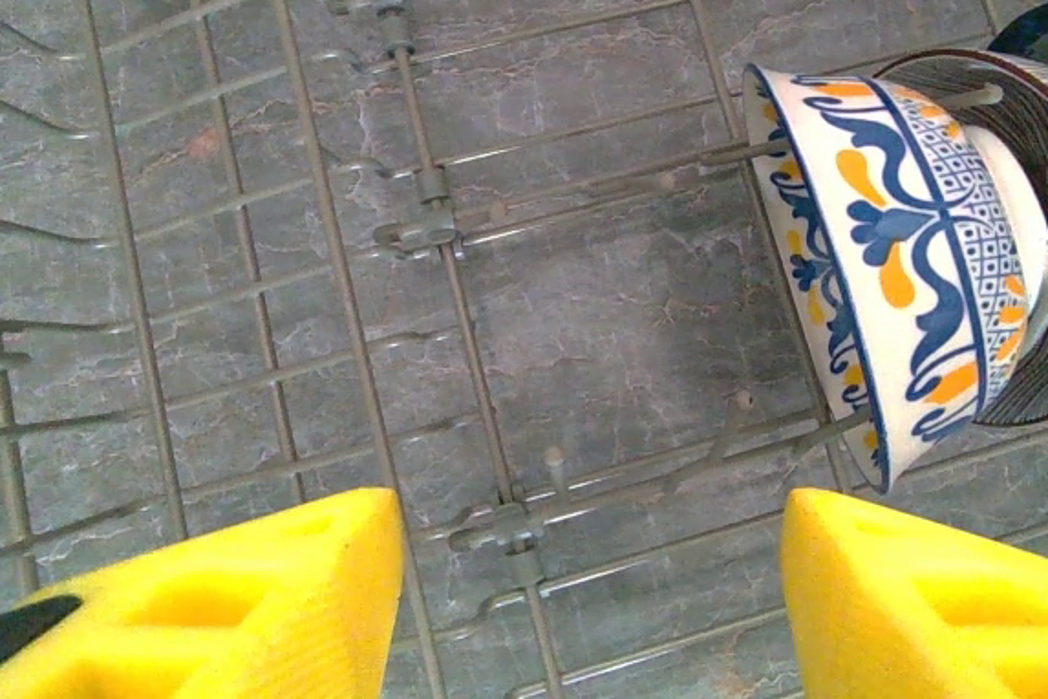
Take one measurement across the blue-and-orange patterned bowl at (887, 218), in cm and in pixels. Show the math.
Real size ≈ 8.9 cm
Edge pixels: (843, 77), (954, 430)
Apparent size = sqrt((954 - 843)^2 + (430 - 77)^2) = 370 px
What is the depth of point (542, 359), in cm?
27.3
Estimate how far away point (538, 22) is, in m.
0.295
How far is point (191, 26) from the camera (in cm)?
28.8
